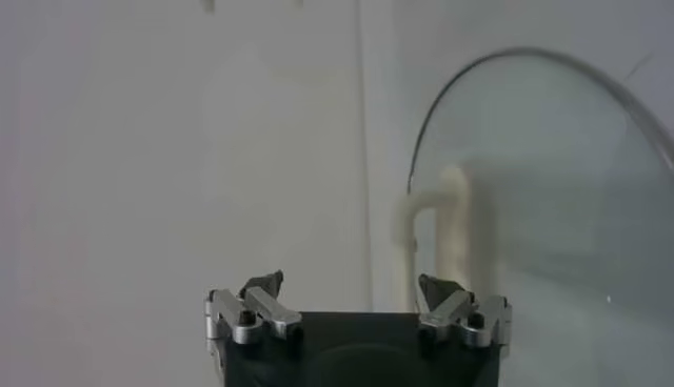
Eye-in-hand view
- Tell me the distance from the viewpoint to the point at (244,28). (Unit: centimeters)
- It's 51.8 centimeters away.
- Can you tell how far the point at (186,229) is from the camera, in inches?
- Estimated at 20.9 inches.
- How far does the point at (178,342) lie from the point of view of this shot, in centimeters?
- Close to 54.4 centimeters.
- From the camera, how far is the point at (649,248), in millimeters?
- It's 146 millimeters away.
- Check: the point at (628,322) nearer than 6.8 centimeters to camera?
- no
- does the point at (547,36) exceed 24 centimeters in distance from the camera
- no
